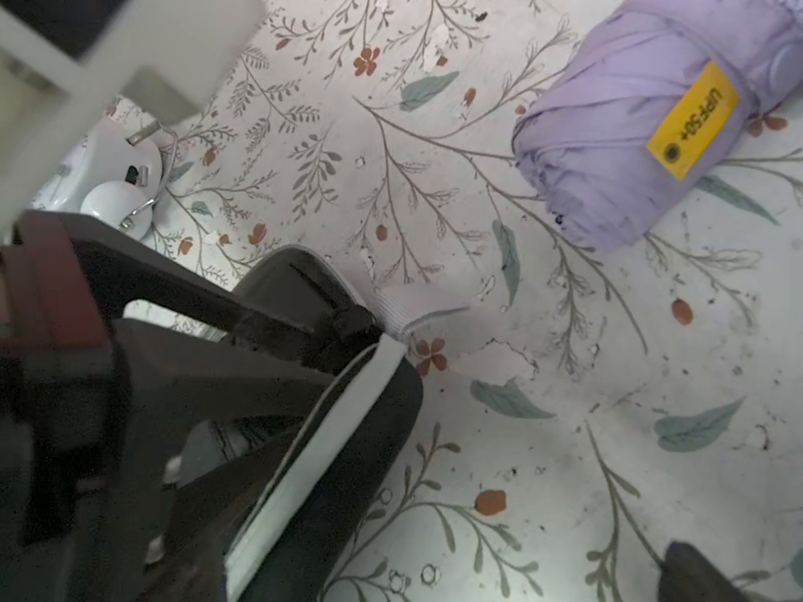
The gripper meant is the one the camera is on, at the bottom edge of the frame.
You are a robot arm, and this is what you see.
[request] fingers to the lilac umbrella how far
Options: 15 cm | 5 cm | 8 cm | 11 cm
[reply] 15 cm
